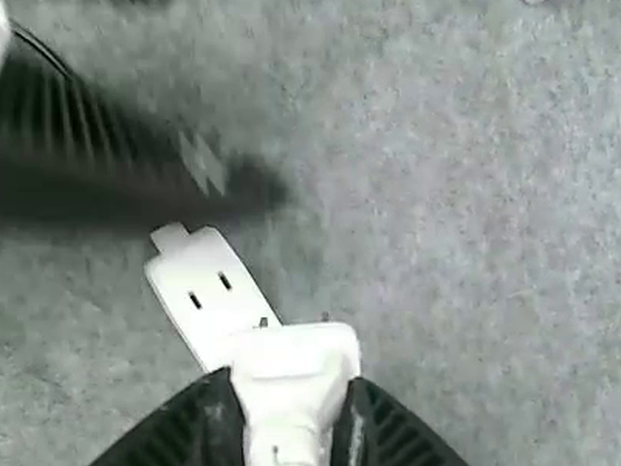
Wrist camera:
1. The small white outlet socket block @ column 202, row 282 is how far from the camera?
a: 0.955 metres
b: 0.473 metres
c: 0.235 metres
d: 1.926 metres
c
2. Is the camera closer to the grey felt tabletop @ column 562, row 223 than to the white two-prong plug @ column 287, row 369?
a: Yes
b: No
b
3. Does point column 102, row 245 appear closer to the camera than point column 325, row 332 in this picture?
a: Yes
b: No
b
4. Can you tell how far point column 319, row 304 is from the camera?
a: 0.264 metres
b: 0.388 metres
a
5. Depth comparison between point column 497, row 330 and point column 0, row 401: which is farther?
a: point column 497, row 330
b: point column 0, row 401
a
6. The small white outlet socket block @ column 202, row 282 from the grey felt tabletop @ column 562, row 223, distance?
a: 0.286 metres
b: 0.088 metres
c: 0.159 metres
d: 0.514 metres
c
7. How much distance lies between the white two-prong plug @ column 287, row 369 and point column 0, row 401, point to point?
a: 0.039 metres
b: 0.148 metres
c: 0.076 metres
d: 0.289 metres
b
